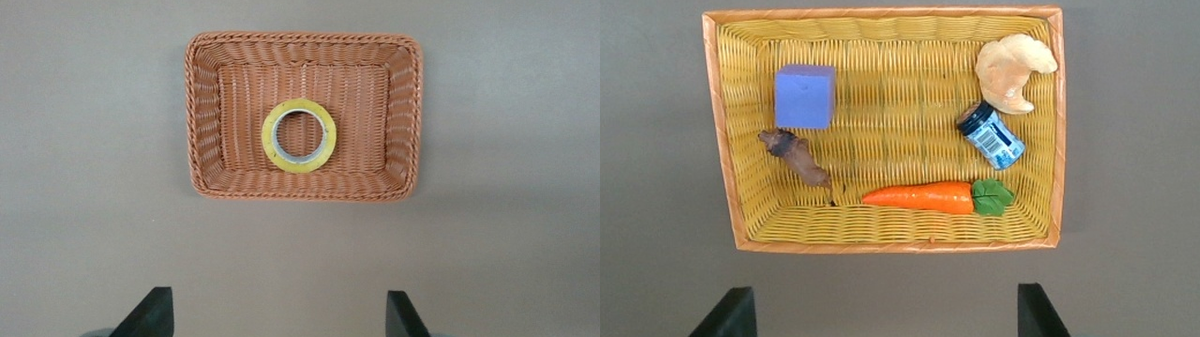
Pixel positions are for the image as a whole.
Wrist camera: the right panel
Centering the tool tip on the yellow tray seen at column 720, row 127 calls for a sideways translation of 21 centimeters left.
The estimated depth of the yellow tray seen at column 720, row 127 from the camera is 50 centimeters.
